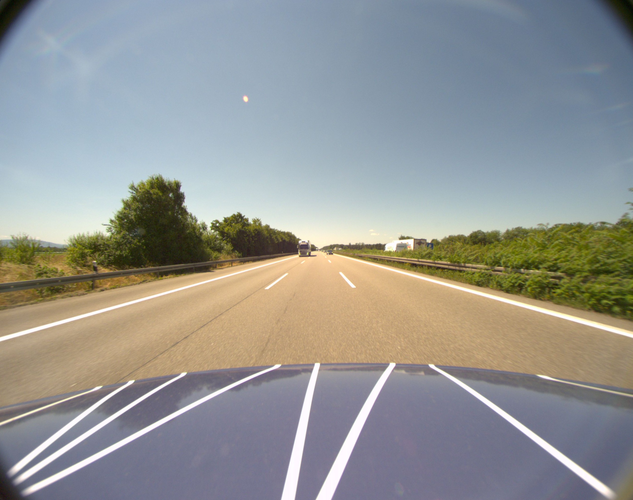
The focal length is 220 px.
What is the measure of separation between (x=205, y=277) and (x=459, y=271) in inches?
596

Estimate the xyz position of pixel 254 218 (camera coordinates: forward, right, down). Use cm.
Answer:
(5192, -1489, -798)

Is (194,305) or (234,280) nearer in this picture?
(194,305)

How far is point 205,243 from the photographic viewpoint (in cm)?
2822

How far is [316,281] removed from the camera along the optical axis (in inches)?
453

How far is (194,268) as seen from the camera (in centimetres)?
1798

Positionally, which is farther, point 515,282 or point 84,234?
point 84,234

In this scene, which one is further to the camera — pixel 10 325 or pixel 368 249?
pixel 368 249

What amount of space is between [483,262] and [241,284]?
1070cm

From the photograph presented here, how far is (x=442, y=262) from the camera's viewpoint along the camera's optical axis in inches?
462

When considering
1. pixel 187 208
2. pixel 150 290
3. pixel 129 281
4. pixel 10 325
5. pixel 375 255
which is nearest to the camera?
pixel 10 325

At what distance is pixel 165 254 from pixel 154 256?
1619mm

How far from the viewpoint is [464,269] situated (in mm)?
9785

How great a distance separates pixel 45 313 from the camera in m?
6.70

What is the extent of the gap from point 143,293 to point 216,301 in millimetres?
4429

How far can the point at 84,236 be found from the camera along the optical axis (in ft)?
49.0

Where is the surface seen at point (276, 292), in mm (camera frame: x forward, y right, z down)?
(8929, -1672, 1593)

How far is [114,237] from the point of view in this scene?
14.6 meters

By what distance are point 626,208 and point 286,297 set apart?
929cm

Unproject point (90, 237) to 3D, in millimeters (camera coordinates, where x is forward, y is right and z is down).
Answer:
(15586, -15945, -1057)

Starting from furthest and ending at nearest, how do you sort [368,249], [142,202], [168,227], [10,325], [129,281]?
[368,249] > [168,227] > [142,202] > [129,281] > [10,325]

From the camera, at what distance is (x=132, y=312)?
6.46m

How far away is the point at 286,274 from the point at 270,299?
778cm
